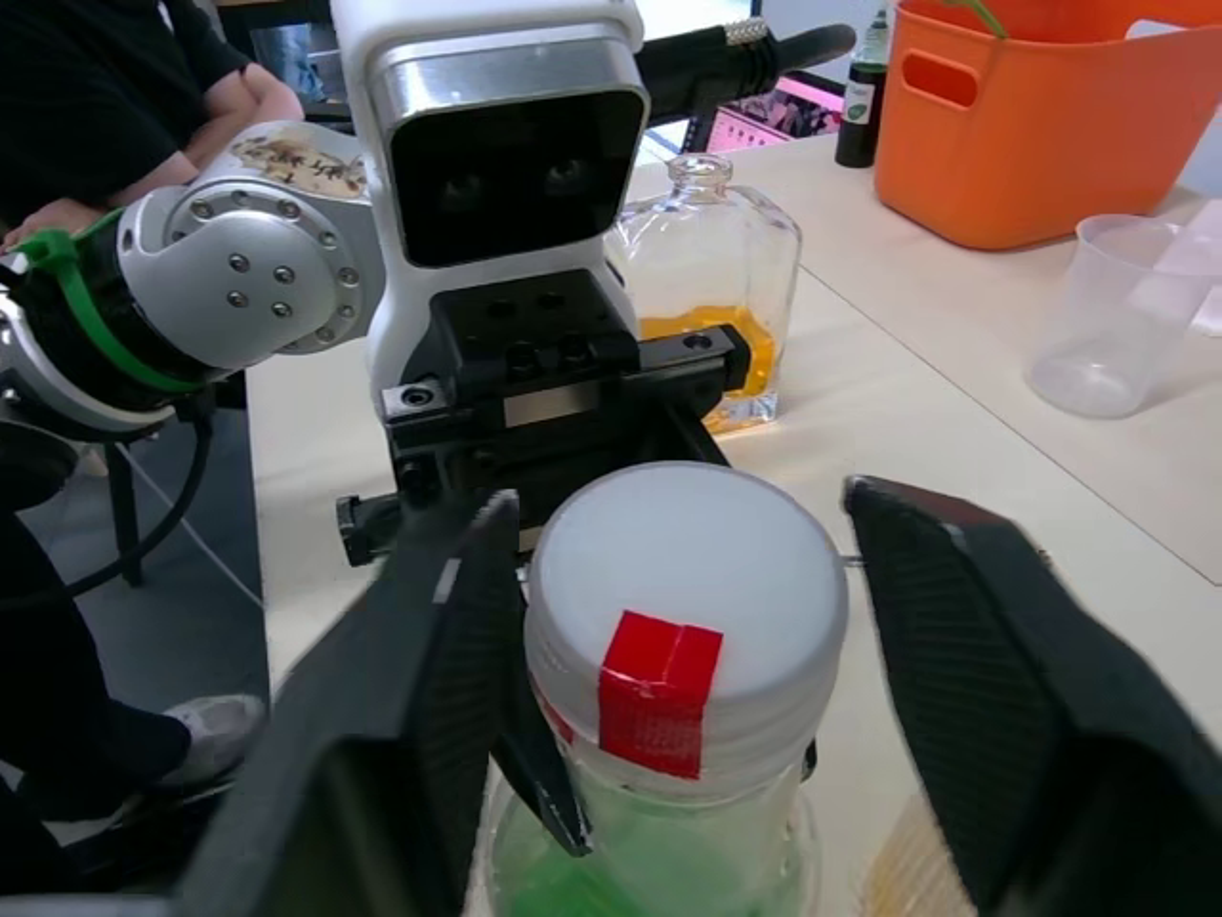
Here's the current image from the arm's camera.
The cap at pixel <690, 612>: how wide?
3.4 cm.
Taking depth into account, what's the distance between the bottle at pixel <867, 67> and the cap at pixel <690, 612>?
70.5 cm.
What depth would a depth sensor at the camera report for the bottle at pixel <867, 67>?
65.0 cm.
